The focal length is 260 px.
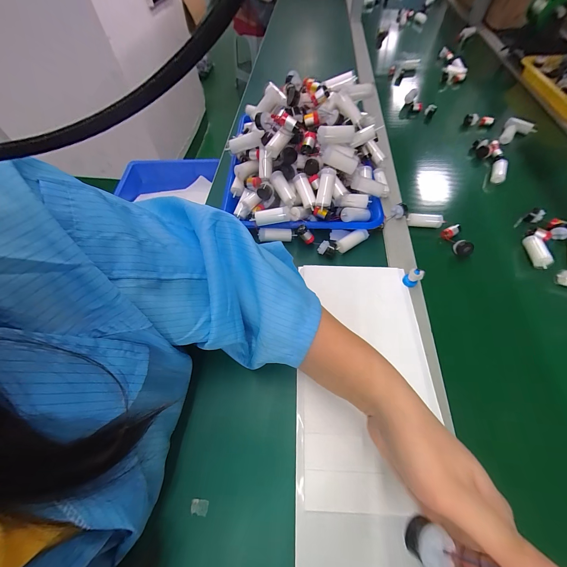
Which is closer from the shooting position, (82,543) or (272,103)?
(82,543)

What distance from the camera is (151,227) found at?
0.219 metres

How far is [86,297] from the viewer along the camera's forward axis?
6.33 inches

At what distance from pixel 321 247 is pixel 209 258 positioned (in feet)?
0.620

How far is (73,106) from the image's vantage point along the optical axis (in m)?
1.097

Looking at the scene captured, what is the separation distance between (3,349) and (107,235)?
88 mm

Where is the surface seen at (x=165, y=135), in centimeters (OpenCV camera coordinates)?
(-58.6, -73.1, 127.2)

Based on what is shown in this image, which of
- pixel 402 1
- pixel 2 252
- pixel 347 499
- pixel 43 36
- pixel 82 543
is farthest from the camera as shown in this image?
pixel 402 1

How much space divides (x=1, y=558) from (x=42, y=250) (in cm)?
16.4

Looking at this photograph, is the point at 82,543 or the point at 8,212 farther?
the point at 82,543

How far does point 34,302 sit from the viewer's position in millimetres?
146

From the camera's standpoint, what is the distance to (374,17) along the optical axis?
1118 millimetres

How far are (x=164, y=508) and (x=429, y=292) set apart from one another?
18.14 inches

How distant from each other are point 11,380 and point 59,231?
0.082m

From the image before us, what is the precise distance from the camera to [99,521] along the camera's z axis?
0.165 metres

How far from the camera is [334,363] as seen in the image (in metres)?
0.214

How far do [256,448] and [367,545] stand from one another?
14.7 centimetres

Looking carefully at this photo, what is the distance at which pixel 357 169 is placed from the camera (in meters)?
0.416

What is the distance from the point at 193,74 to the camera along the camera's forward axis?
1.415m

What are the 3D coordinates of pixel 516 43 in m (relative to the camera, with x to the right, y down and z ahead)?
(0.659, -0.678, 0.727)

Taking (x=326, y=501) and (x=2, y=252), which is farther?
(x=326, y=501)

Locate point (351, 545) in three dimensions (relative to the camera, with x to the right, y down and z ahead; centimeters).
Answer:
(5.9, 22.7, 22.3)

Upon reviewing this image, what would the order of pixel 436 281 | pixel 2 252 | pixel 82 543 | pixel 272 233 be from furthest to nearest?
pixel 436 281
pixel 272 233
pixel 82 543
pixel 2 252
